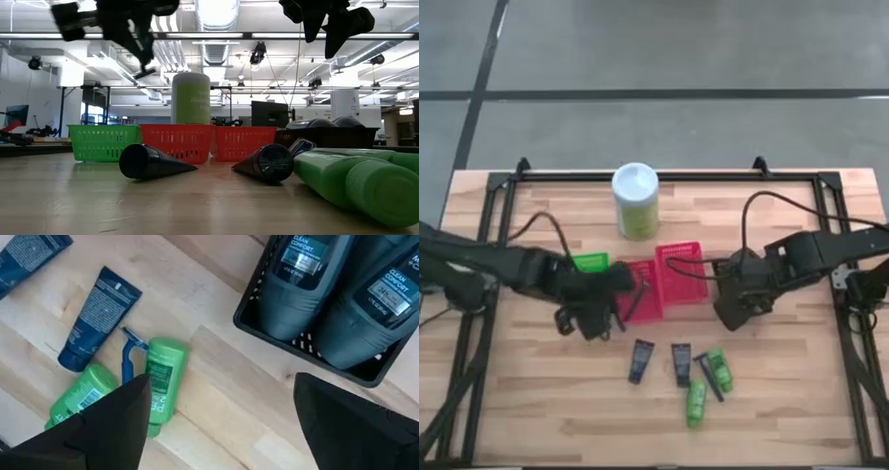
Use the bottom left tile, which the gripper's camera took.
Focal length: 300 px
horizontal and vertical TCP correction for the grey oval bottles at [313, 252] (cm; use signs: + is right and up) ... (+5.8, +4.0)
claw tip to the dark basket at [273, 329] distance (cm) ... 11.6
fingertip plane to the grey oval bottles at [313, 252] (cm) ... 9.5
